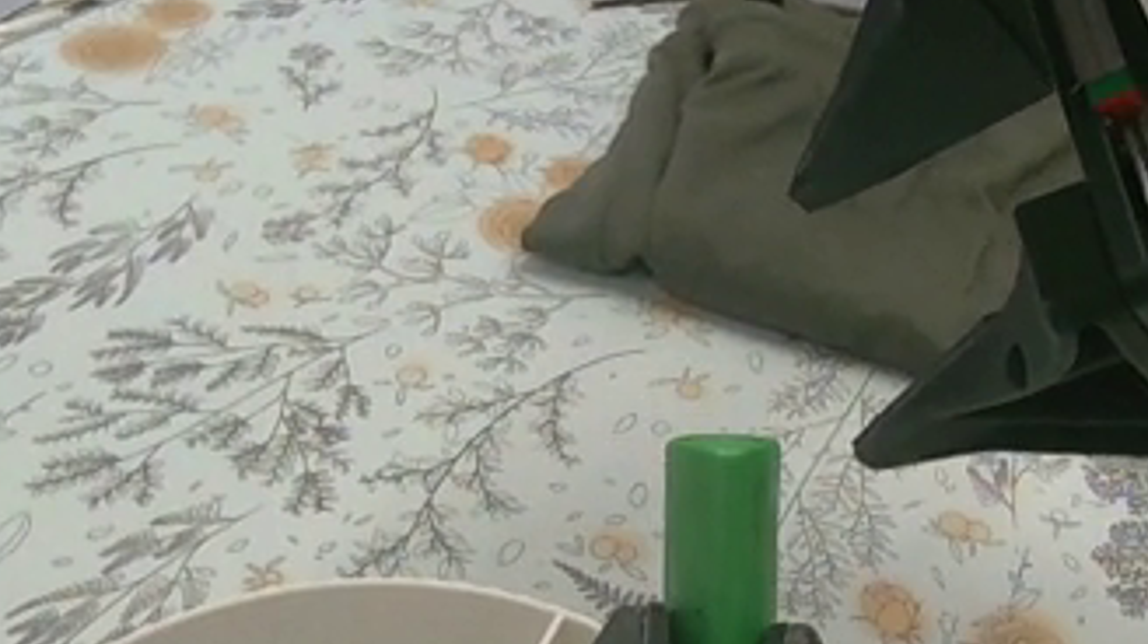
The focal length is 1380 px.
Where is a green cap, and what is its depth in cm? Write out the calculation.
Location: (722, 477)
Endpoints: (666, 582), (775, 582)
Size in pixels = 775 − 666 = 109 px
Real size ≈ 1.1 cm
Distance = focal length × real size ÷ size in pixels = 1380 × 1.1 ÷ 109 = 13.9 cm
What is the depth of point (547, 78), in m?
0.589
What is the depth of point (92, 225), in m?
0.469
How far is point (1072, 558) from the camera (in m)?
0.421
